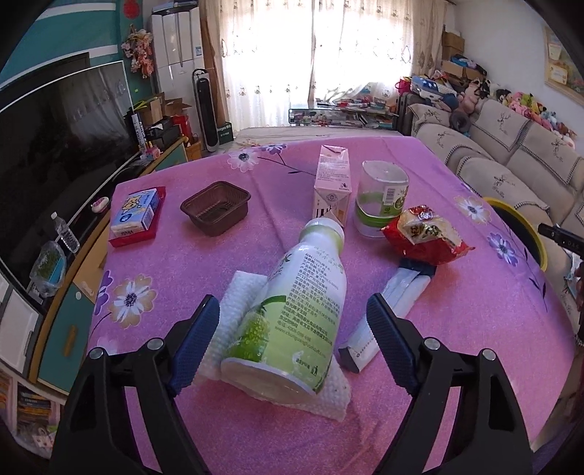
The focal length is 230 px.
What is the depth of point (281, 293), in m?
0.12
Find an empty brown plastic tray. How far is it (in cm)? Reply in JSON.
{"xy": [215, 208], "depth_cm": 28.2}
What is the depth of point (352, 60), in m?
1.94
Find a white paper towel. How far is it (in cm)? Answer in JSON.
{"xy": [237, 303], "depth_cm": 14.4}
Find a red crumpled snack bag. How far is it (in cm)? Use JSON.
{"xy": [425, 236], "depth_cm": 17.6}
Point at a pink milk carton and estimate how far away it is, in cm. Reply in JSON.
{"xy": [332, 186], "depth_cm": 22.0}
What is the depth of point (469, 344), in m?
0.14
